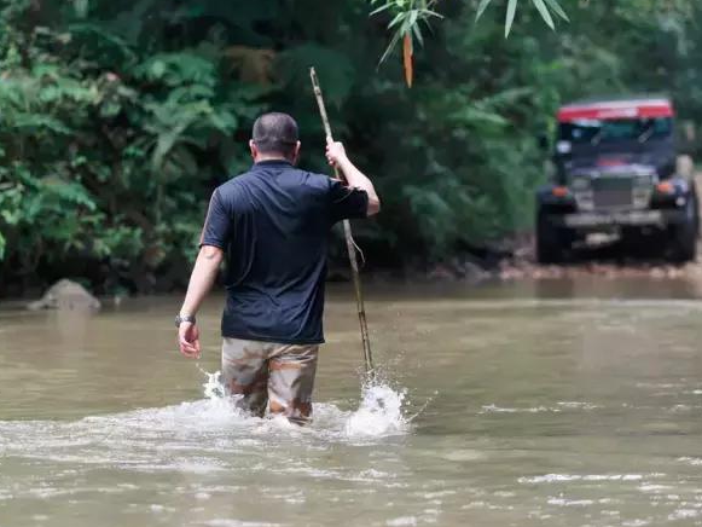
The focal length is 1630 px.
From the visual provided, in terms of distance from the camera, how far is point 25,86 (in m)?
19.2

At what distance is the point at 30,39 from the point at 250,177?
12909mm

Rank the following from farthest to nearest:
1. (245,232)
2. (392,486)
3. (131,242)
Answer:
1. (131,242)
2. (245,232)
3. (392,486)

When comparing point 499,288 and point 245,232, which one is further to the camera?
point 499,288

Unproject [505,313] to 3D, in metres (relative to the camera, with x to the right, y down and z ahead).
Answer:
(1.63, 0.53, 17.12)

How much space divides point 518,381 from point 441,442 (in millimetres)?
3018

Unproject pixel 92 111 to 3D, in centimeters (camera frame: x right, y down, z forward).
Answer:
(-327, -192, 2062)

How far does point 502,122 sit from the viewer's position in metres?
24.8

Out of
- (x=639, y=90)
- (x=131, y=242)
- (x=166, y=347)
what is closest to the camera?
(x=166, y=347)

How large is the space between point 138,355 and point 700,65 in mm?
31289

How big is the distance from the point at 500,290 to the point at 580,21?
13510mm

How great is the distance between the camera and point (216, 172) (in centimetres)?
2168

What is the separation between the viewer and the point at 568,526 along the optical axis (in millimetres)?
6060

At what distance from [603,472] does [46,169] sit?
13.8 m

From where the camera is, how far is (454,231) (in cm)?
2512

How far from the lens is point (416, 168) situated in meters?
24.2

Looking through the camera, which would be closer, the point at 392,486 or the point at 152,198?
the point at 392,486

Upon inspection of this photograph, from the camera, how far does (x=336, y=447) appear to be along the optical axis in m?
8.03

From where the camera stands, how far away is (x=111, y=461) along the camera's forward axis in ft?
24.8

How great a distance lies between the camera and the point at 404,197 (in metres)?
23.7

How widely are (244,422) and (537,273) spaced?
1677 centimetres

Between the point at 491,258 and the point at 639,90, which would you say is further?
the point at 639,90

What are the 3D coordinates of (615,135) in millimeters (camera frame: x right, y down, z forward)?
(4265, -2055, 26212)
